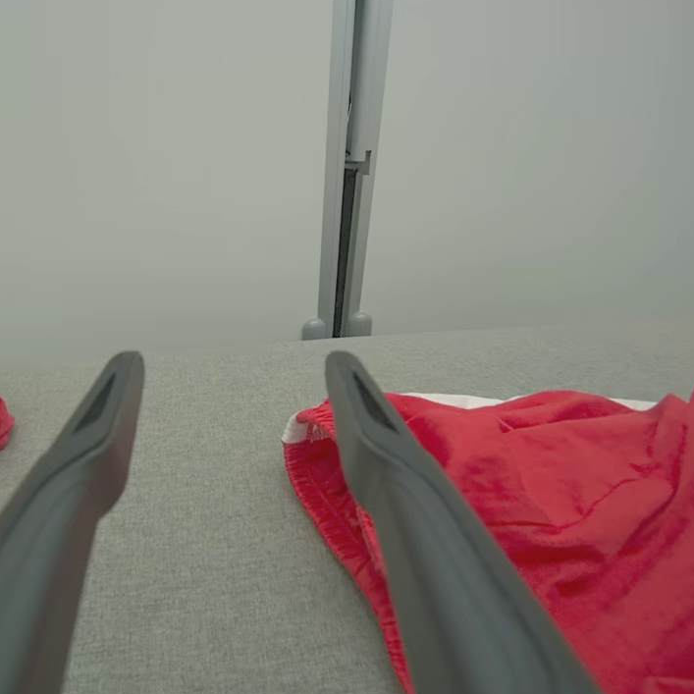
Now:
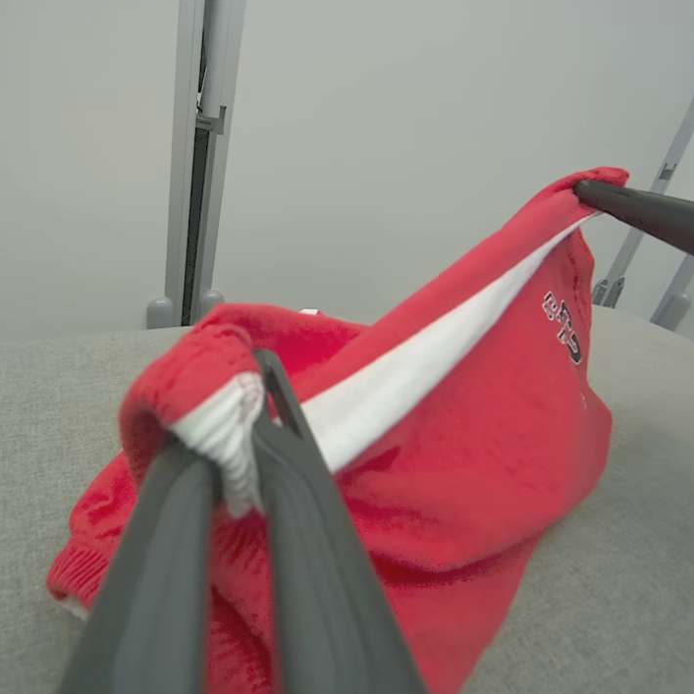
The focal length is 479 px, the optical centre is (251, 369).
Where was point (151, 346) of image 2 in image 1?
[314, 350]
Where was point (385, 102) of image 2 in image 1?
[525, 129]
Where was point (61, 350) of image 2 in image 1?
[249, 352]
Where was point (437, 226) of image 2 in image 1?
[588, 241]
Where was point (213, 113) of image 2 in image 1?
[359, 157]
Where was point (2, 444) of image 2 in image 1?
[221, 409]
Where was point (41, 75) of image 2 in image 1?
[224, 145]
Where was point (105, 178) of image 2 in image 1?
[270, 220]
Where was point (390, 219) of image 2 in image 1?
[535, 238]
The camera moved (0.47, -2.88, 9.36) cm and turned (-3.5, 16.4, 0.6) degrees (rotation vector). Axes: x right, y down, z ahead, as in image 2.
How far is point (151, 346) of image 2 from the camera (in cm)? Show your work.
In image 1: (314, 350)
Lens distortion: small
Corrected for the turn = (314, 350) rotated by (3.5, -16.4, -0.6) degrees = (175, 320)
Disparity in y = 320 - 346 = -26 px
Pixels from centre = 320 - 369 = -49 px
Depth = (focal length × move down - pixels from centre × move ahead) / disparity = (479 × (-2.88) - (-49) × 9.36) / (-26) = (-1379.52 - (-458.64)) / (-26) = -920.88 / (-26) = 35.4 cm
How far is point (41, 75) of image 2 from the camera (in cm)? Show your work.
In image 1: (224, 145)
Lens distortion: too large to triangulate
Estimated depth ≈ 50.1 cm
